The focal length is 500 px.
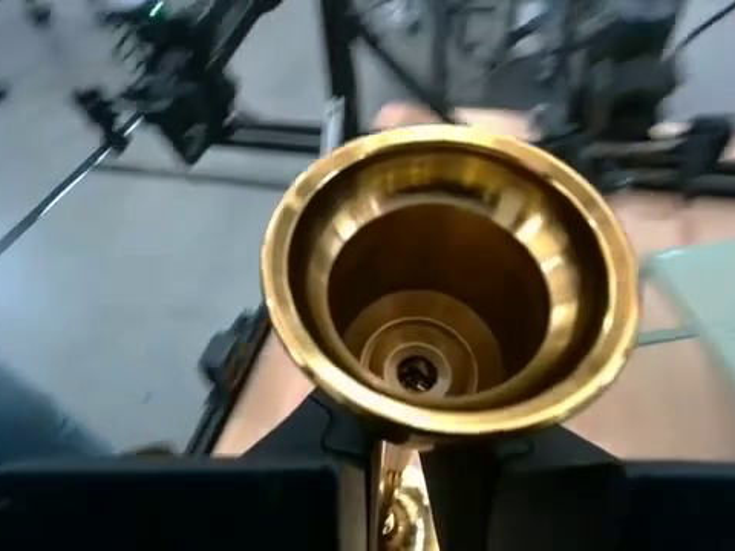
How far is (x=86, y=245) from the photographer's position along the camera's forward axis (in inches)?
79.63

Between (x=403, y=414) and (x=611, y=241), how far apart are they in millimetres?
42

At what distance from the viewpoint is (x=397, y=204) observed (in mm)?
89

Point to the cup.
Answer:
(394, 493)

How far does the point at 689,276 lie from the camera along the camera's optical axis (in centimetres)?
42.7

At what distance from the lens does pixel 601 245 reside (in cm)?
7.5

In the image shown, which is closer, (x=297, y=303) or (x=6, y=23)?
(x=297, y=303)

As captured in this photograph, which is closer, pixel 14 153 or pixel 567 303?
pixel 567 303

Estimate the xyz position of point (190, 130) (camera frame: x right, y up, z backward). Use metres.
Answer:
(-0.253, 0.206, -0.703)

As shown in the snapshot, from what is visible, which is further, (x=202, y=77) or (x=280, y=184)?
(x=280, y=184)

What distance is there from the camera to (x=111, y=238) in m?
2.040

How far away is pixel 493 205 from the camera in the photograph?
0.087m

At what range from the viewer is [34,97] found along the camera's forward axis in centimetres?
295.1

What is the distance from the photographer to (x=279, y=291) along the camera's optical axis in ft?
0.226

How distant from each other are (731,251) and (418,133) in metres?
0.479

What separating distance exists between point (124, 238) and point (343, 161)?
219.8 cm

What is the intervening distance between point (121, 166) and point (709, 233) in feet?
8.025

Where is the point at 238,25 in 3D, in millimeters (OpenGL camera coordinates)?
(-222, 429, -845)
